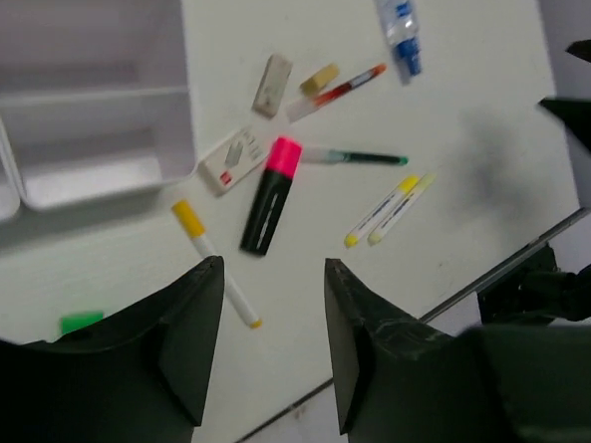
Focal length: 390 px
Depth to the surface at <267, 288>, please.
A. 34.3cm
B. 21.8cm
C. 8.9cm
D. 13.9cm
A
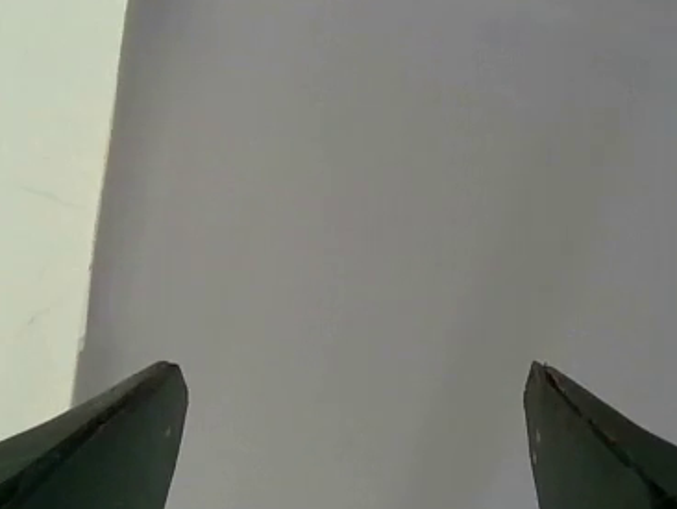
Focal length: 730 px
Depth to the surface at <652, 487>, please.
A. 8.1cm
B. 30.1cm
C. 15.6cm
A
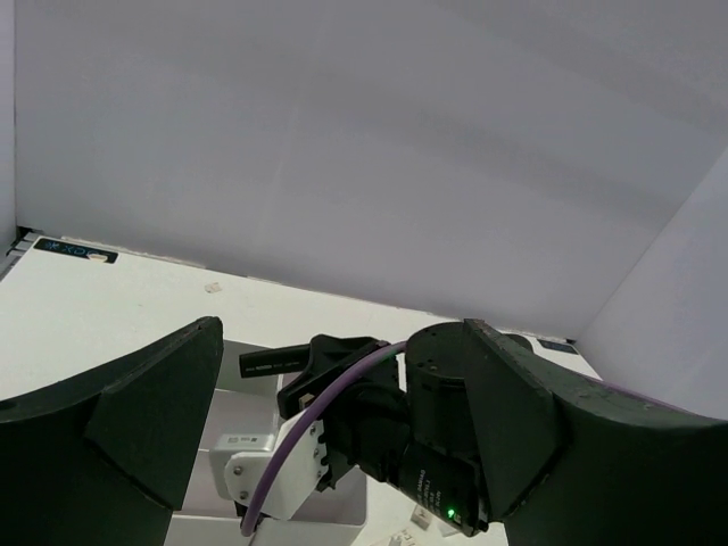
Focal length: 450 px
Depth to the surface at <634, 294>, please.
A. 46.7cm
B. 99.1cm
B
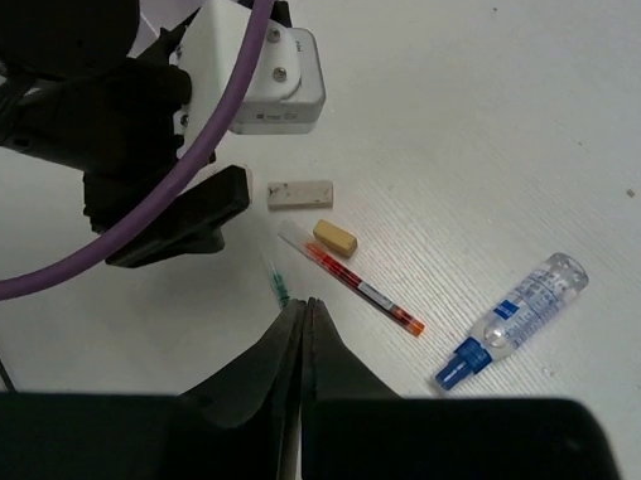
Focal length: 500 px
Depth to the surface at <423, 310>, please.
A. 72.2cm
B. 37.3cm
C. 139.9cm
B
